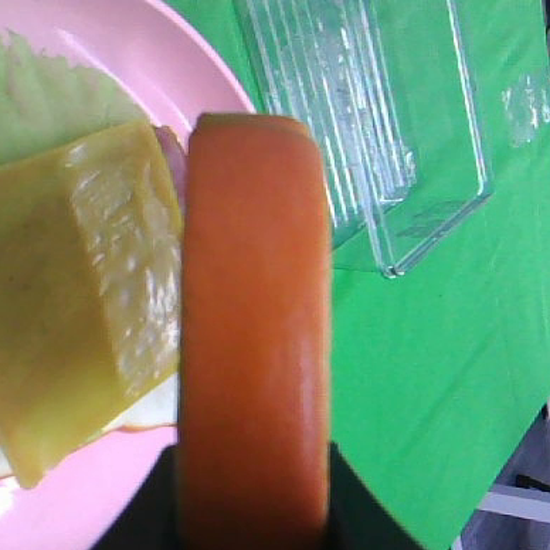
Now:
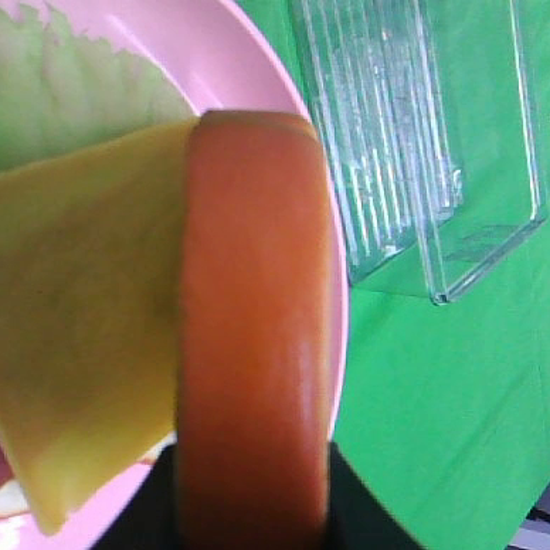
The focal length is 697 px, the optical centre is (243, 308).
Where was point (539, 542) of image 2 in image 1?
[533, 509]
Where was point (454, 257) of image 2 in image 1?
[406, 233]
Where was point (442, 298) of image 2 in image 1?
[392, 271]
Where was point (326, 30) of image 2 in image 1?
[273, 29]
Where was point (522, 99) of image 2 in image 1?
[463, 83]
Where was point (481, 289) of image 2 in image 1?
[440, 263]
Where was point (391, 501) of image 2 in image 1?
[361, 462]
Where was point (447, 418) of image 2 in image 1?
[412, 385]
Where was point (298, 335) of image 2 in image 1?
moved
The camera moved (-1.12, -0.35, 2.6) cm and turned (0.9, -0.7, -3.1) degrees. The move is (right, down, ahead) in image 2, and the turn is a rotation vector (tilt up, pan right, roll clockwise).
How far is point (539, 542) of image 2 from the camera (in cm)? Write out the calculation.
Match in image 1: (533, 509)
Lens distortion: small
Without the rotation = (533, 509) rotated by (-0.9, 0.7, 3.1) degrees = (533, 538)
Disparity in x = 533 - 539 = -6 px, too small to triangulate
Depth by eye ~ 183.0 cm
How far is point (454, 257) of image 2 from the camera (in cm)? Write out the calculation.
Match in image 1: (406, 233)
Lens distortion: small
Without the rotation = (406, 233) rotated by (-0.9, 0.7, 3.1) degrees = (418, 253)
Disparity in x = 418 - 454 = -36 px
Pixels from centre = 418 - 243 = 175 px
Depth = (focal length * move right - pixels from centre * move ahead) / disparity = (697 * (-1.12) - 175 * 2.6) / (-36) = (-780.64 - 455) / (-36) = -1235.64 / (-36) = 34.3 cm
